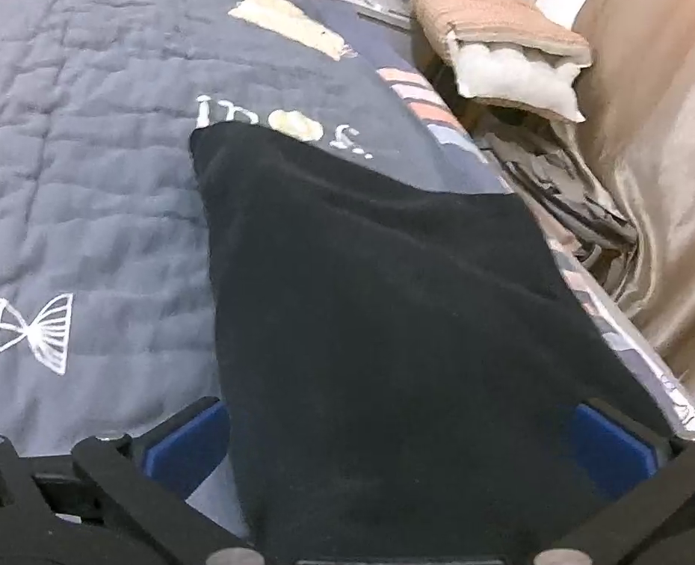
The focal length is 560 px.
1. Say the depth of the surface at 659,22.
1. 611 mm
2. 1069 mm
2
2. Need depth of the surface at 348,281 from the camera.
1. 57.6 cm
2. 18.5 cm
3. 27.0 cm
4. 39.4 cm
3
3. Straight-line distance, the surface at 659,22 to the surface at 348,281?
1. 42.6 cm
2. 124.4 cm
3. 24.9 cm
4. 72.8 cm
2
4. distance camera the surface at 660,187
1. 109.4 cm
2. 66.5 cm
1
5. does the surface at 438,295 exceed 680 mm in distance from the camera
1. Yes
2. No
2
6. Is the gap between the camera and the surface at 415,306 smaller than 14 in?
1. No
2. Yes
2
